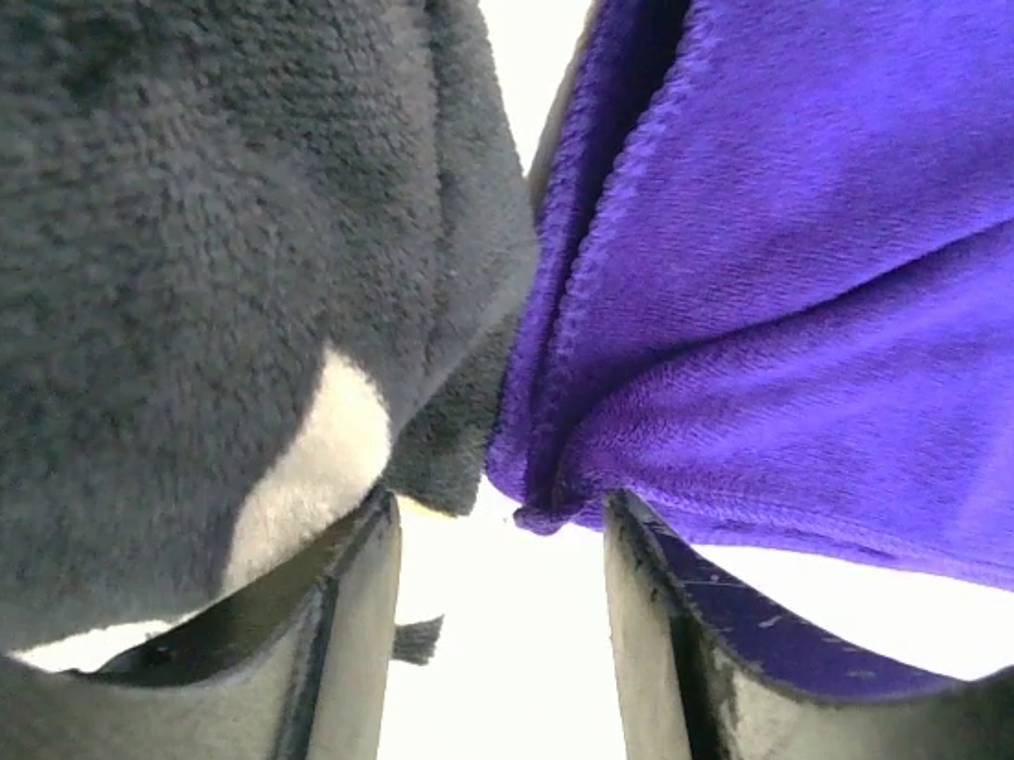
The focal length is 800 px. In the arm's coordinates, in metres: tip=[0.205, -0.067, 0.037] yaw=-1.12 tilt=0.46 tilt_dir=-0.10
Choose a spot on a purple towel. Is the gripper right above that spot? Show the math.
Purple towel: pixel (897, 322)
Spot straight below the gripper: (473, 448)
Error right in the image: about 0.101 m
Error up in the image: about 0.018 m
Image right, in the arm's axes = (cos(yaw), sin(yaw)) = (cos(-1.12), sin(-1.12)) = (0.436, -0.900)
Image up, in the arm's axes = (-sin(yaw), cos(yaw)) = (0.900, 0.436)
Move = error right * image right + error up * image up = 0.101 * (0.436, -0.900) + 0.018 * (0.900, 0.436) = (0.060, -0.083) m
New position = tip + move = (0.205, -0.067) + (0.060, -0.083) = (0.265, -0.150) m
Distance to move = sqrt(0.060^2 + (-0.083)^2) = 0.102 m
Lined up (within 0.02 m)? 0.102 >= 0.02, so no
